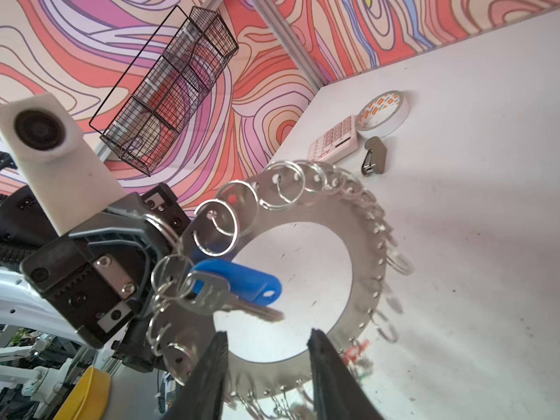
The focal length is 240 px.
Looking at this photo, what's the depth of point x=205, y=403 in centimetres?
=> Close to 6.0 cm.
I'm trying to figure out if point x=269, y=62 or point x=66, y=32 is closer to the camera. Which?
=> Pretty sure it's point x=66, y=32.
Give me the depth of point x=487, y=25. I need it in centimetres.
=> Depth: 42.6 cm.
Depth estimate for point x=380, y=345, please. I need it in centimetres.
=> About 25.7 cm.
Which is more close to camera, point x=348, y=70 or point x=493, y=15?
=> Closer: point x=493, y=15
